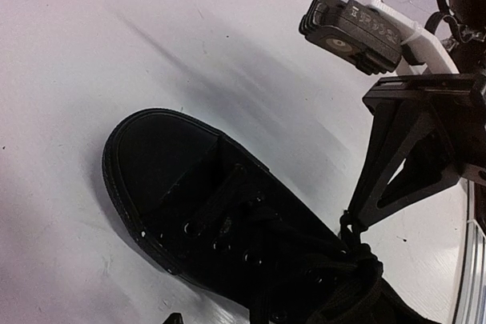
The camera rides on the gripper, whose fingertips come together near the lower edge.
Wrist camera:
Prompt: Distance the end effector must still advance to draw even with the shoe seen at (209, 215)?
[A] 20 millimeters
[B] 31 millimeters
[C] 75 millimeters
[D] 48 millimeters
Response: [D] 48 millimeters

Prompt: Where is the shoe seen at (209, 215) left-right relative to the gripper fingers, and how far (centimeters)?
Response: Left: 2.0 centimeters

